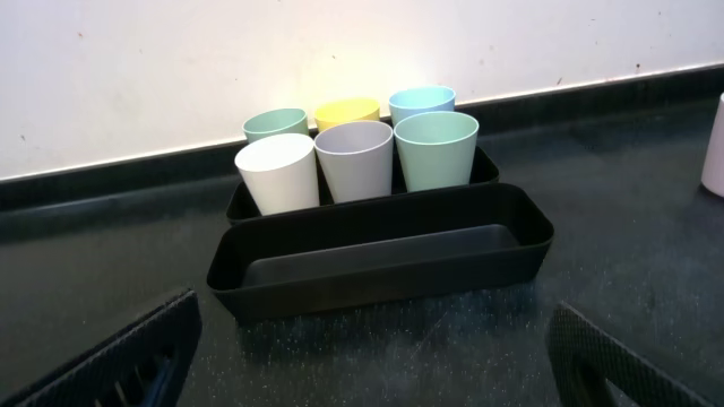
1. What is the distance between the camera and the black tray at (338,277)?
0.307 m
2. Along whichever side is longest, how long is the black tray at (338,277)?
0.310 m
